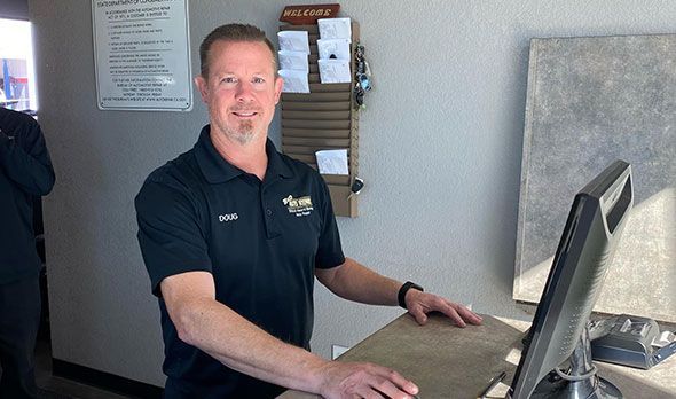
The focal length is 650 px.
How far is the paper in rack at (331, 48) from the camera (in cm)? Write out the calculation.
Edge pixels: (317, 48), (350, 48)
Actual span ≈ 12.2 cm
Apparent span = 350 - 317 = 33 px
Depth = focal length × actual span / apparent span = 650 × 12.2 / 33 = 240.3 cm
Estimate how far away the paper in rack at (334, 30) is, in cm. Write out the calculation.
Edge pixels: (318, 28), (351, 28)
Actual span ≈ 12.5 cm
Apparent span = 351 - 318 = 33 px
Depth = focal length × actual span / apparent span = 650 × 12.5 / 33 = 246.2 cm
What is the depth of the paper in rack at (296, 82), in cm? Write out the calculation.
Edge pixels: (279, 74), (308, 74)
Actual span ≈ 11.3 cm
Apparent span = 308 - 279 = 29 px
Depth = focal length × actual span / apparent span = 650 × 11.3 / 29 = 253.3 cm
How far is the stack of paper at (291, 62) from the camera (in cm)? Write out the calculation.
Edge pixels: (293, 30), (295, 93)
Actual span ≈ 24.3 cm
Apparent span = √((295 - 293)² + (93 - 30)²) = 63 px
Depth = focal length × actual span / apparent span = 650 × 24.3 / 63 = 250.7 cm
